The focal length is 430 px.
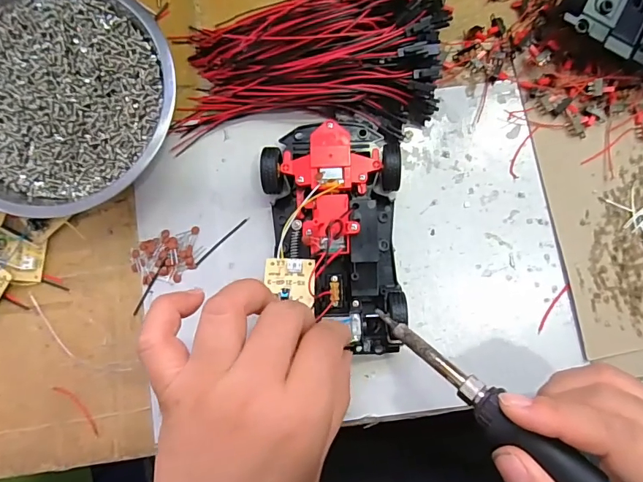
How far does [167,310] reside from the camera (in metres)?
0.199

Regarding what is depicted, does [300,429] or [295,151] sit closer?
[300,429]

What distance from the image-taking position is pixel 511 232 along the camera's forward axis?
28.1cm

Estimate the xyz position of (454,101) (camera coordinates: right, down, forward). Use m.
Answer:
(0.091, -0.095, 0.292)

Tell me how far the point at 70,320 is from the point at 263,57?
0.698ft

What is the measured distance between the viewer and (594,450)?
0.538 ft

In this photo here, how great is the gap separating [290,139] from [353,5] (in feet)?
0.295

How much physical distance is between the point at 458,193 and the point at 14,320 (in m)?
0.305

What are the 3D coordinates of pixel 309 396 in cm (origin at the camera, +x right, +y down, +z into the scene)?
(-0.5, 6.2, 17.3)

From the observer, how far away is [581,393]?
0.187 metres

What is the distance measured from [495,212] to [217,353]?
0.199m

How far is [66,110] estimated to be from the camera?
280mm

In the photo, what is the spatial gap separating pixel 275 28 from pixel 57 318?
23.4 cm

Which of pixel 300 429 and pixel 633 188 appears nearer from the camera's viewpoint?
pixel 300 429

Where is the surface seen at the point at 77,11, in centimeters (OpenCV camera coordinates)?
(-14.9, -14.1, 27.5)

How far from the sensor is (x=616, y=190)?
0.278 metres

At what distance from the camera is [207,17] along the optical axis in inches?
12.17

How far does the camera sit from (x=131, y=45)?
27.2 centimetres

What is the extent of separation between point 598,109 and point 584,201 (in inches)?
2.47

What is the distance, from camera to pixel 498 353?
0.900 ft
